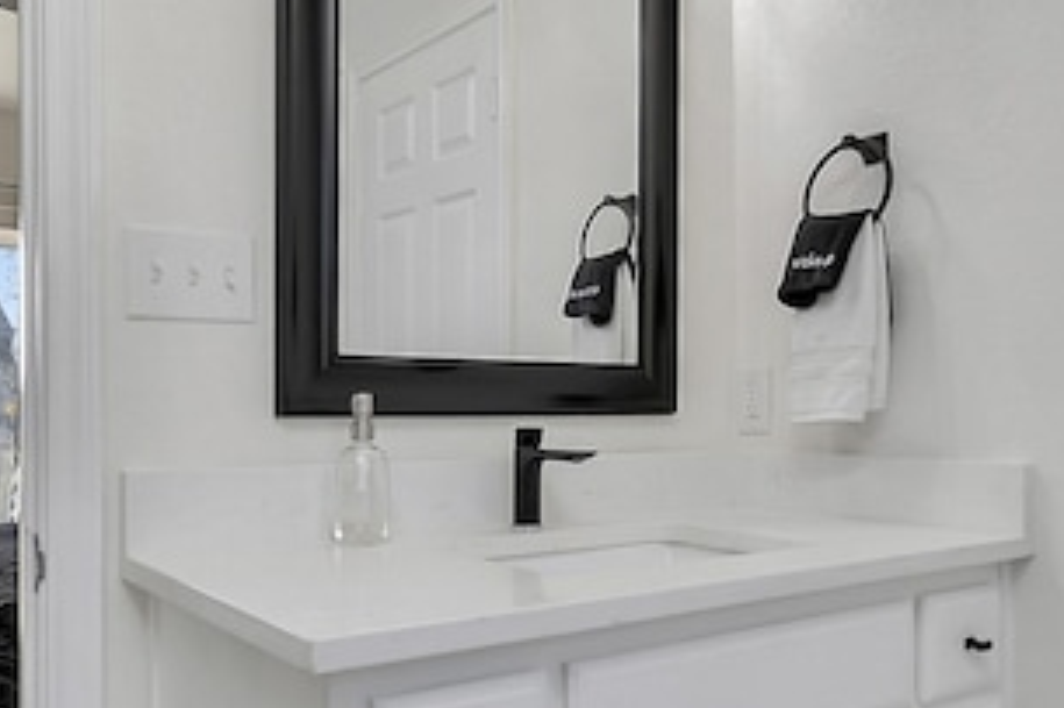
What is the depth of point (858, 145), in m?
1.715
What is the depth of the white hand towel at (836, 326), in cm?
167.2
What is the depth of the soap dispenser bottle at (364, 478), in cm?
139.7
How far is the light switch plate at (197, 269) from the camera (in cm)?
133.8
